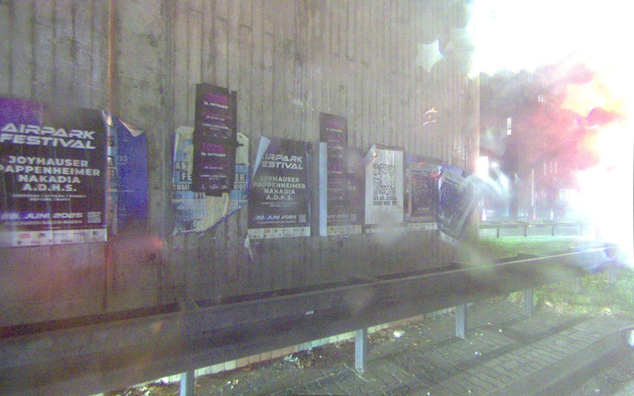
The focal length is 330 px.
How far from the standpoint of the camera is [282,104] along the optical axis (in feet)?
9.40

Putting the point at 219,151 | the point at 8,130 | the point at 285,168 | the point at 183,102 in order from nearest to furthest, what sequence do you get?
the point at 8,130, the point at 183,102, the point at 219,151, the point at 285,168

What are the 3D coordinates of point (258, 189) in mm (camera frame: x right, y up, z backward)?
(-511, 84, -2731)

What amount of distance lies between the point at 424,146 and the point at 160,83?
2.87 m

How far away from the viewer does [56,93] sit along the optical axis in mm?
2017

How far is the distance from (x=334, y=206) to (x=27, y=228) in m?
2.21

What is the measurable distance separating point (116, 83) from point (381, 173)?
8.03ft

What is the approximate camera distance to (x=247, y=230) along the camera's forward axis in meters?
2.68

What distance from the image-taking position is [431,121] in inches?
154

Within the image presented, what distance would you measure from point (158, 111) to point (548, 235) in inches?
546

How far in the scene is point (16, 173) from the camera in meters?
1.91

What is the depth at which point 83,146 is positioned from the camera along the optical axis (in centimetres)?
209

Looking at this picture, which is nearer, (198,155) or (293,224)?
(198,155)

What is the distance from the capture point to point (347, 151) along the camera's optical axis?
10.6 ft

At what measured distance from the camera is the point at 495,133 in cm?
4459

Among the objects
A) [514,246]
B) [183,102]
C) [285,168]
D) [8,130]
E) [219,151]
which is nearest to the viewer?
[8,130]

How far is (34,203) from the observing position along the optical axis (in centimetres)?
197

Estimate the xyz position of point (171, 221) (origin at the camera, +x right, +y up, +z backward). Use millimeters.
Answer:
(-1078, -150, -2372)

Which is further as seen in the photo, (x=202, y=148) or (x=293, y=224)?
(x=293, y=224)

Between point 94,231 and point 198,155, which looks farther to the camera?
point 198,155

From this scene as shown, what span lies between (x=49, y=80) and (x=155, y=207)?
966 millimetres

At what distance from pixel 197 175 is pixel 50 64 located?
3.49 ft

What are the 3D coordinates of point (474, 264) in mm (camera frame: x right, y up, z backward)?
(3298, -1309, -6931)
